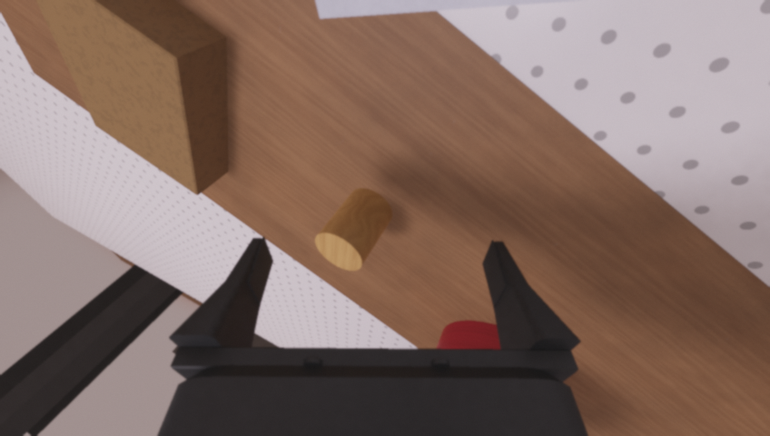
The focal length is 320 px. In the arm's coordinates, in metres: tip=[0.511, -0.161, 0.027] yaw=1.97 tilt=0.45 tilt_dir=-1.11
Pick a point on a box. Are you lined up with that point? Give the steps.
Box: at (150, 81)
Going straight down, the gripper lands at: (420, 182)
Gap right in the image: about -0.127 m
Gap up in the image: about 0.033 m
Image right, in the arm's axes = (cos(yaw), sin(yaw)) = (cos(1.97), sin(1.97)) = (-0.389, 0.921)
Image up, in the arm's axes = (-sin(yaw), cos(yaw)) = (-0.921, -0.389)
Move = gap right * image right + gap up * image up = -0.127 * (-0.389, 0.921) + 0.033 * (-0.921, -0.389) = (0.019, -0.130) m
Target = tip + move = (0.511, -0.161) + (0.019, -0.130) = (0.530, -0.291) m
Length of the move = sqrt(0.019^2 + (-0.130)^2) = 0.131 m
Lined up (within 0.02 m)? 0.131 >= 0.02, so no
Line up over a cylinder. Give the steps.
Cylinder: at (354, 229)
Going straight down, the gripper lands at: (420, 182)
Gap right in the image: about -0.022 m
Gap up in the image: about -0.018 m
Image right, in the arm's axes = (cos(yaw), sin(yaw)) = (cos(1.97), sin(1.97)) = (-0.389, 0.921)
Image up, in the arm's axes = (-sin(yaw), cos(yaw)) = (-0.921, -0.389)
Move = gap right * image right + gap up * image up = -0.022 * (-0.389, 0.921) + (-0.018) * (-0.921, -0.389) = (0.025, -0.013) m
Target = tip + move = (0.511, -0.161) + (0.025, -0.013) = (0.536, -0.174) m
Length of the move = sqrt(0.025^2 + (-0.013)^2) = 0.028 m
Lined up to begin with (within 0.02 m)? 0.028 >= 0.02, so no
